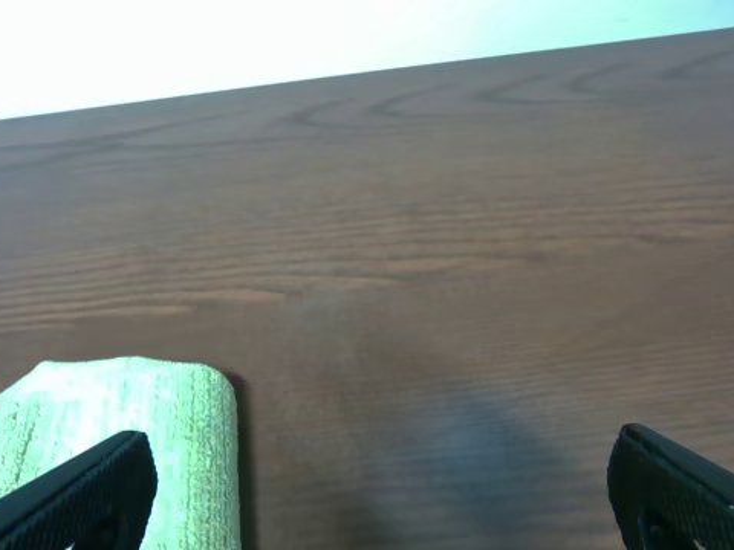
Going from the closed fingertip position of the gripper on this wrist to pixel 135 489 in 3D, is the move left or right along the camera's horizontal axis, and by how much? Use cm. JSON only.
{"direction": "left", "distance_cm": 4.4}

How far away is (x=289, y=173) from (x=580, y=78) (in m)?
0.326

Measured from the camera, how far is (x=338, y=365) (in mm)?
279

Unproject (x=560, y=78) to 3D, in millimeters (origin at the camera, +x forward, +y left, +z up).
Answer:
(523, -206, 209)

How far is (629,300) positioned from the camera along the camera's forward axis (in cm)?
29.3

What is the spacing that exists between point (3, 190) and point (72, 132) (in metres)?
0.111

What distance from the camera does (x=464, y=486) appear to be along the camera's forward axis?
0.223 metres

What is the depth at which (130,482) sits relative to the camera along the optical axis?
9.2 centimetres

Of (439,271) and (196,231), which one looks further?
(196,231)

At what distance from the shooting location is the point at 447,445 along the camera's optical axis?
0.782ft

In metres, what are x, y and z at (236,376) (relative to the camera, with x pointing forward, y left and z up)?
(0.280, 0.074, -0.057)

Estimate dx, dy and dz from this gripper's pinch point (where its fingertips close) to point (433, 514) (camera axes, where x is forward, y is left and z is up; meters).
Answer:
(0.121, -0.029, -0.071)

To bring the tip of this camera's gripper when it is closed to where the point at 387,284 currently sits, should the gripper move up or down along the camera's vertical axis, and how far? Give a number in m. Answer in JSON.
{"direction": "up", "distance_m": 0.028}

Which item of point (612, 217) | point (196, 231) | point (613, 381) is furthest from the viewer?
point (196, 231)

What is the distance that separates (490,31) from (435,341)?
439 mm

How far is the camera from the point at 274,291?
0.328m

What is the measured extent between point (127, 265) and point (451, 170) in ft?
0.861

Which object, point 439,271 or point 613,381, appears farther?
point 439,271

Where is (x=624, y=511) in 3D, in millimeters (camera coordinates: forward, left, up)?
(85, -45, -41)

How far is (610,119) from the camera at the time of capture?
1.473ft

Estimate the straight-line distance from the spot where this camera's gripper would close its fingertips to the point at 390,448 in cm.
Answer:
15.4

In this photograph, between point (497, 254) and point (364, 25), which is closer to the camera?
point (497, 254)

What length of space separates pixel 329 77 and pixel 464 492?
1.623 feet

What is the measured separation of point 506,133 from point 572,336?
236 mm

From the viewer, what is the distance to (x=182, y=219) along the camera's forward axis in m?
0.399

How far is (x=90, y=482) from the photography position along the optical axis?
0.080 m

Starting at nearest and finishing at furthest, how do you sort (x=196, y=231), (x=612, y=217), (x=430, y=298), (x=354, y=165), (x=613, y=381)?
(x=613, y=381) → (x=430, y=298) → (x=612, y=217) → (x=196, y=231) → (x=354, y=165)
